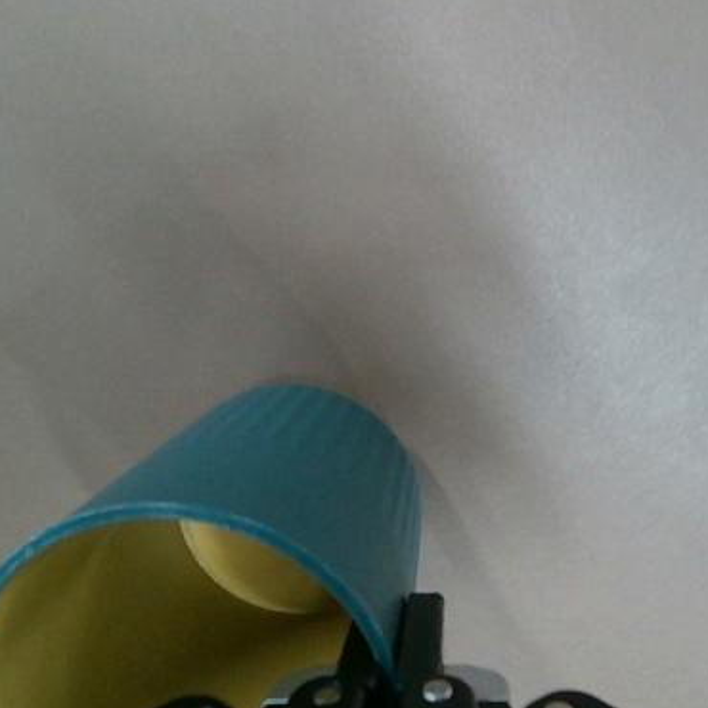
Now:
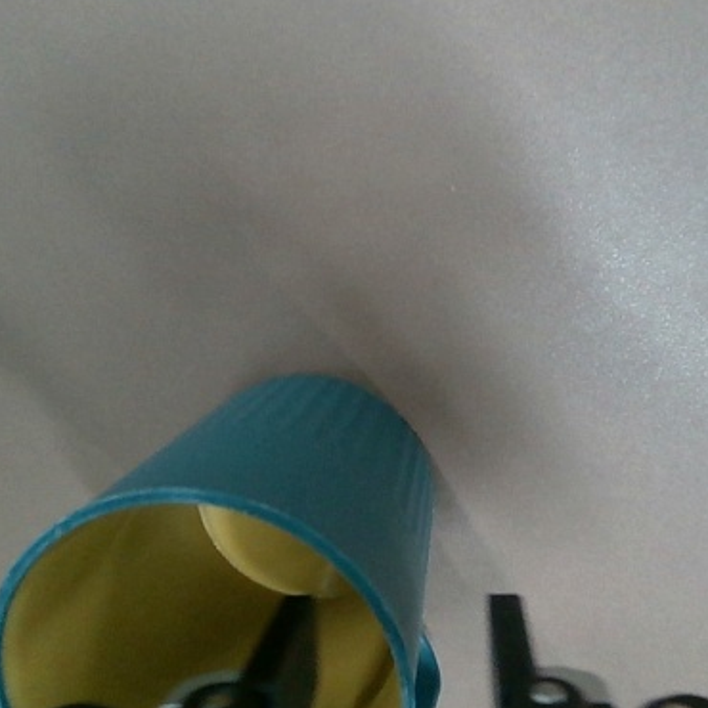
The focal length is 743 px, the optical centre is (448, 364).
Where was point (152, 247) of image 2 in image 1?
[199, 379]
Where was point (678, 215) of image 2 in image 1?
[677, 364]
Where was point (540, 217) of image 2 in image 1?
[554, 362]
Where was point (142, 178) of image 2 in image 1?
[194, 318]
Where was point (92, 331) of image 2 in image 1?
[140, 453]
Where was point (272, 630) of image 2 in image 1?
on the gripper
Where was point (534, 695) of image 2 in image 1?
on the gripper
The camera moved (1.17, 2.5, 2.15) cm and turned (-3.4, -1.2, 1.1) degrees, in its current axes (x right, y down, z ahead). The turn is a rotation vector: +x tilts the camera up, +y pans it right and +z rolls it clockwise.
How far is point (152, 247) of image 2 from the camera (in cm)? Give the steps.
Match in image 1: (199, 379)
Lens distortion: small
Corrected for the turn = (199, 379) rotated by (3.4, 1.2, -1.1) degrees = (216, 340)
Parallax in y = 340 - 247 = 93 px
Pixels from centre = 340 - 364 = -24 px
Depth = (focal length · move down - pixels from centre · move ahead) / parallax = (743 · 2.5 - (-24) · 2.15) / 93 = (1857.5 - (-51.6)) / 93 = 1909.1 / 93 = 20.5 cm
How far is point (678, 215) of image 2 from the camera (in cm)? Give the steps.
Match in image 1: (677, 364)
Lens distortion: small
Corrected for the turn = (677, 364) rotated by (3.4, 1.2, -1.1) degrees = (694, 315)
Parallax in y = 315 - 215 = 100 px
Pixels from centre = 315 - 364 = -49 px
Depth = (focal length · move down - pixels from centre · move ahead) / parallax = (743 · 2.5 - (-49) · 2.15) / 100 = (1857.5 - (-105.35)) / 100 = 1962.85 / 100 = 19.6 cm
